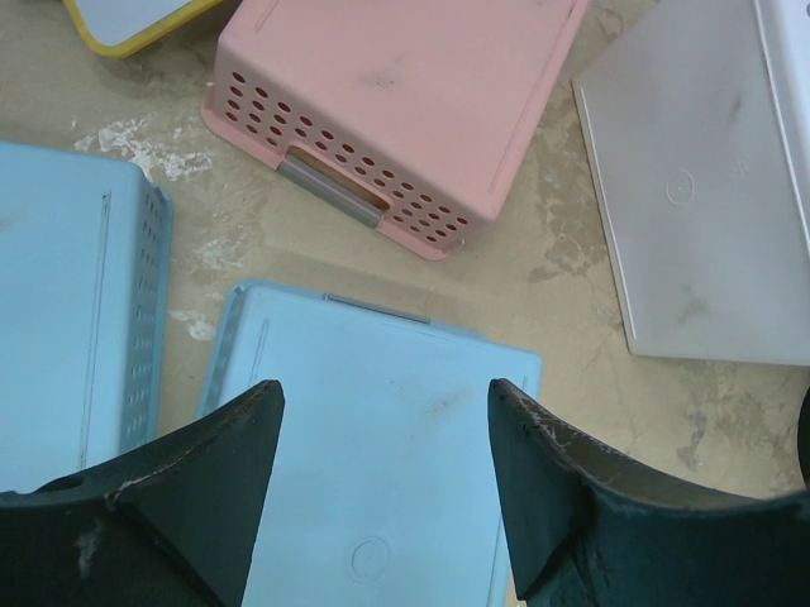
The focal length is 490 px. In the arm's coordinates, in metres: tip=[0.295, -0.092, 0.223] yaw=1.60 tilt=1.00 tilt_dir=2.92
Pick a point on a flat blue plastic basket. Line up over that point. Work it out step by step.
Flat blue plastic basket: pixel (379, 468)
Where the gripper would land: (306, 380)
Error right in the image ≈ 0.042 m
Error up in the image ≈ -0.048 m
Image right, in the arm's axes = (cos(yaw), sin(yaw)) = (cos(1.60), sin(1.60)) = (-0.029, 1.000)
Image up, in the arm's axes = (-sin(yaw), cos(yaw)) = (-1.000, -0.029)
Move = error right * image right + error up * image up = 0.042 * (-0.029, 1.000) + (-0.048) * (-1.000, -0.029) = (0.047, 0.043) m
Target = tip + move = (0.295, -0.092) + (0.047, 0.043) = (0.342, -0.049) m
Distance to move = sqrt(0.047^2 + 0.043^2) = 0.064 m
Lined up to begin with (within 0.02 m)? 0.064 >= 0.02, so no
